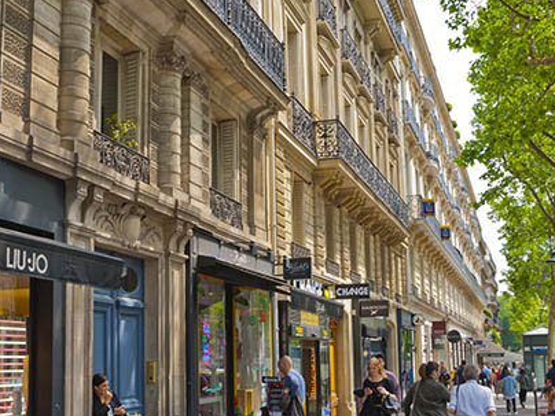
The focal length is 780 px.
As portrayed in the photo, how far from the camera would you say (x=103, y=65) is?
11.1 meters

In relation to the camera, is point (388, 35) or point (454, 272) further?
point (454, 272)

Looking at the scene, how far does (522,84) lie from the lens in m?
18.2

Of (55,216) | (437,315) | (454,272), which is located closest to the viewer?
(55,216)

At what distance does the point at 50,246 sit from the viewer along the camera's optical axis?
751 cm

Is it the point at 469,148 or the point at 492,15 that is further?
the point at 469,148

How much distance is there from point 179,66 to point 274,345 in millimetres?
6191

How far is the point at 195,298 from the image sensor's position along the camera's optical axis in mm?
12002

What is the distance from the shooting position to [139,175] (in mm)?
10826

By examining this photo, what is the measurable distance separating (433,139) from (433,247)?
880 centimetres

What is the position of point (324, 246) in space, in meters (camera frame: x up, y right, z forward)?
(-1.02, 1.24, 20.40)

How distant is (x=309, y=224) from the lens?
19185 mm

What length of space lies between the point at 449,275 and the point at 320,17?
30.9 m

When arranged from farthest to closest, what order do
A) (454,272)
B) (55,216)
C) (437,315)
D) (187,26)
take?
(454,272), (437,315), (187,26), (55,216)

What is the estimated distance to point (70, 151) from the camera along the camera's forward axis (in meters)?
9.02

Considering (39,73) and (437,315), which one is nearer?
(39,73)

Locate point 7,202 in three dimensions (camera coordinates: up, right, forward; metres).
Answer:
(0.06, -2.78, 7.97)

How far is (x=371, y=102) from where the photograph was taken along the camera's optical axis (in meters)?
26.6

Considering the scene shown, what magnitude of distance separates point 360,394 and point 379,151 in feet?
57.2

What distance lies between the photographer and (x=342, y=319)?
69.1 ft

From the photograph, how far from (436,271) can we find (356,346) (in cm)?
2234

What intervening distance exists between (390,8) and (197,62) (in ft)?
64.9

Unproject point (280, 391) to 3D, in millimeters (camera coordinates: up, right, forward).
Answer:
(-3028, 56, 12650)
